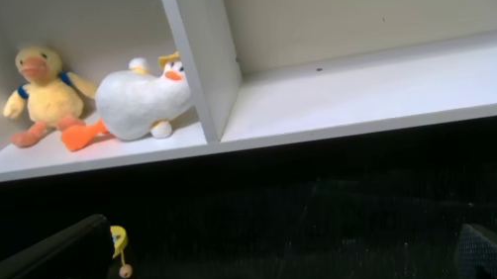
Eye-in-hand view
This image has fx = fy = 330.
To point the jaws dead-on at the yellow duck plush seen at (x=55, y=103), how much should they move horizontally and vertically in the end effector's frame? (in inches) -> You'd move 11.3 in left and 4.0 in down.
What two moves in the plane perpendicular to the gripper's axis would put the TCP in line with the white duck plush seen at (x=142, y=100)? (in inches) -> The gripper should go 5.3 in left and 2.4 in down.
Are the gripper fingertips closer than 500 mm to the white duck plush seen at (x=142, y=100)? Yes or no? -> Yes.
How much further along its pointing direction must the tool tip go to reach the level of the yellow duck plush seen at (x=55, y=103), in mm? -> Roughly 317 mm ahead of the tips.
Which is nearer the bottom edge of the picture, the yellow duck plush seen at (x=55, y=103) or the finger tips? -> The finger tips are closer to the bottom edge than the yellow duck plush seen at (x=55, y=103).
